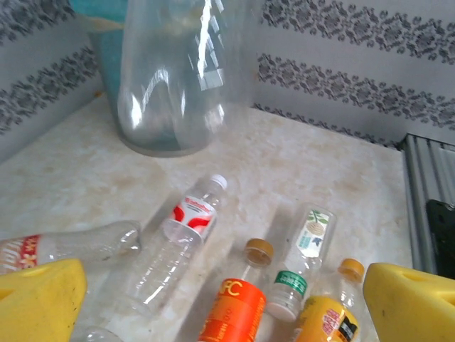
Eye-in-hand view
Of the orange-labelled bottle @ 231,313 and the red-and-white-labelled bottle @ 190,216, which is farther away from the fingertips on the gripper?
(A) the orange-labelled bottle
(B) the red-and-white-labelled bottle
B
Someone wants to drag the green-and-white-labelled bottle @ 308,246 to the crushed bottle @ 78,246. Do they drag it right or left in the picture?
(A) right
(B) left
B
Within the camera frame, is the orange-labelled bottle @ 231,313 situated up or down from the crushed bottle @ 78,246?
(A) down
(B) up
A
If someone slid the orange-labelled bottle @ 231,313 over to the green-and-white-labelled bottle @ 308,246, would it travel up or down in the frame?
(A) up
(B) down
A
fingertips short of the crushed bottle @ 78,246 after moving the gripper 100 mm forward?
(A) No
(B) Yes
B
